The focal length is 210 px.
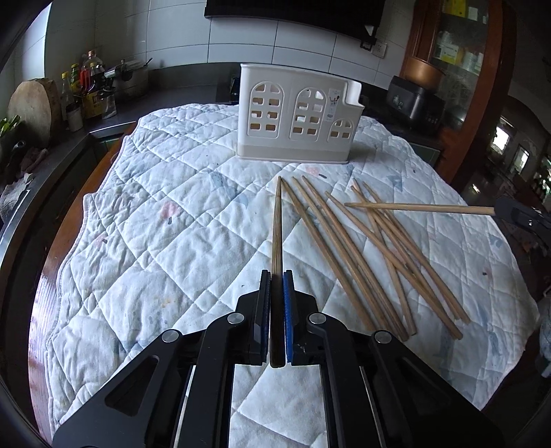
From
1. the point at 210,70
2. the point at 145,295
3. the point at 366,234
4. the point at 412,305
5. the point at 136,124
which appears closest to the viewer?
the point at 145,295

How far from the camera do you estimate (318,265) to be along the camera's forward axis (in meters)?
0.193

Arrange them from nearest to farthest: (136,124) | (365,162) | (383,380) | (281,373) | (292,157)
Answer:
(383,380) < (281,373) < (292,157) < (365,162) < (136,124)

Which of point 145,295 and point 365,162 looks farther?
point 365,162

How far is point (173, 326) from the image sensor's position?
5.30 inches

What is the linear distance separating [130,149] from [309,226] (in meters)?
0.348

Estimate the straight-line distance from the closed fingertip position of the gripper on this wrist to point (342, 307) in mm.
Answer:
75

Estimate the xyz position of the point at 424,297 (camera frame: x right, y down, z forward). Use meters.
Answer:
(0.155, 0.079, 0.176)

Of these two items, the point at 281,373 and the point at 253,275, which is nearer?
the point at 281,373

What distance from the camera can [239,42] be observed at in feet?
2.428

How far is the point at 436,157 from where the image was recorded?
85.1 cm

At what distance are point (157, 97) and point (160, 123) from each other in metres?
0.462

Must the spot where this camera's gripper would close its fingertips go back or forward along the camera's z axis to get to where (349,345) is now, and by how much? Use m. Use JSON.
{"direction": "back", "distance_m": 0.068}

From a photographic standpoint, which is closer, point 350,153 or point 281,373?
point 281,373

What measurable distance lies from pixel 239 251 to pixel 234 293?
0.043m

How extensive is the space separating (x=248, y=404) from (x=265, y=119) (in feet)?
1.019

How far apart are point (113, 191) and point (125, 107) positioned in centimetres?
66.8

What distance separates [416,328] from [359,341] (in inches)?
5.40

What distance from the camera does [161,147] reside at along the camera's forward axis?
1.044 feet

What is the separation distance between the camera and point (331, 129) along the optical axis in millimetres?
292

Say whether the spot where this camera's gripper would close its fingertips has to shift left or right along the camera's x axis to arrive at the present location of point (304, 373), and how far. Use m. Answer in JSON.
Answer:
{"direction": "right", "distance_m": 0.019}

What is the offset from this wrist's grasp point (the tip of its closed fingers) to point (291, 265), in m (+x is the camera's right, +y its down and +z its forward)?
(0.012, 0.004, 0.058)

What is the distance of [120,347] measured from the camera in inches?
4.35

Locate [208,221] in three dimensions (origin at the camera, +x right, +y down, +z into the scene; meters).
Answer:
(-0.073, -0.001, 0.214)

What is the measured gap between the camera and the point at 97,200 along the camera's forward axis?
197 mm

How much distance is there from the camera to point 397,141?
0.499 meters

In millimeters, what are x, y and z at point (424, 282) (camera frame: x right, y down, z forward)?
(159, 65, 184)
